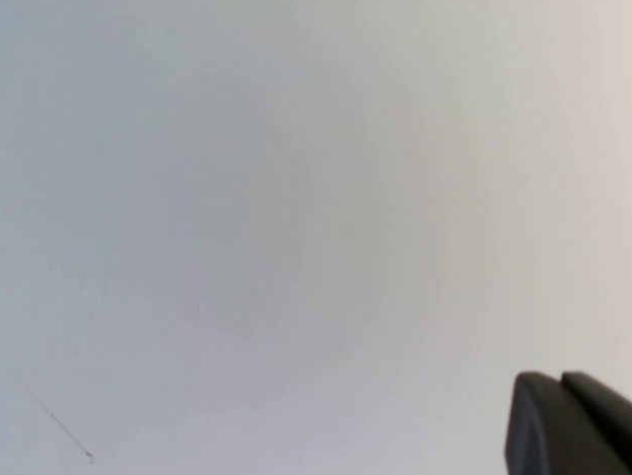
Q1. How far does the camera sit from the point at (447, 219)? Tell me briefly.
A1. Along the camera's viewing axis, the point at (447, 219) is 41.9cm out.

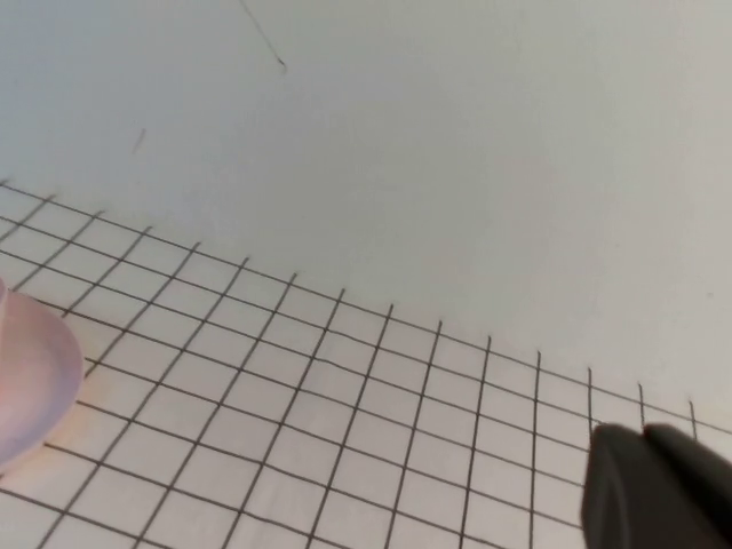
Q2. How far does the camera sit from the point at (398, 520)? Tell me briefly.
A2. Along the camera's viewing axis, the point at (398, 520) is 47.6cm out.

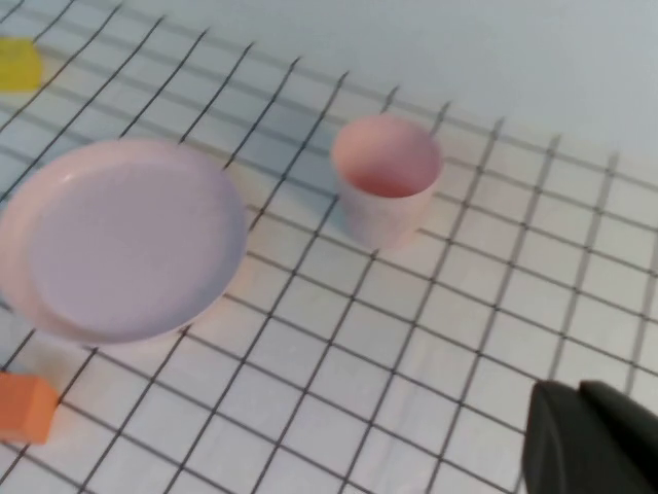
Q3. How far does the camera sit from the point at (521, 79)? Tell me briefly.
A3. Along the camera's viewing axis, the point at (521, 79) is 50.7cm out.

